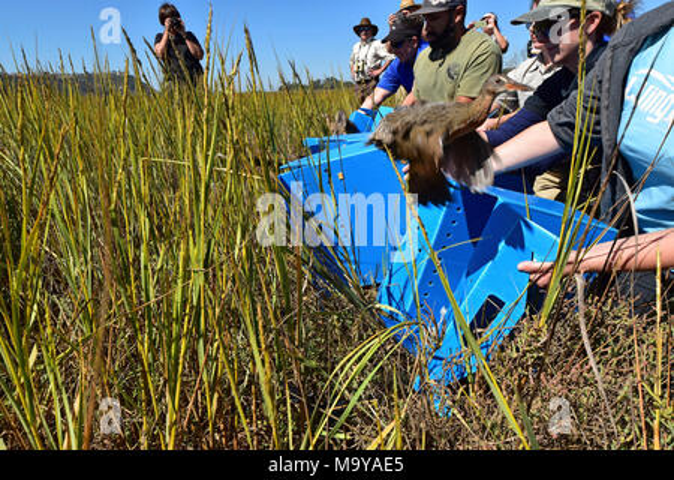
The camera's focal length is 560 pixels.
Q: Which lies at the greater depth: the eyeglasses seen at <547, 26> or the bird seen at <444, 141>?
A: the eyeglasses
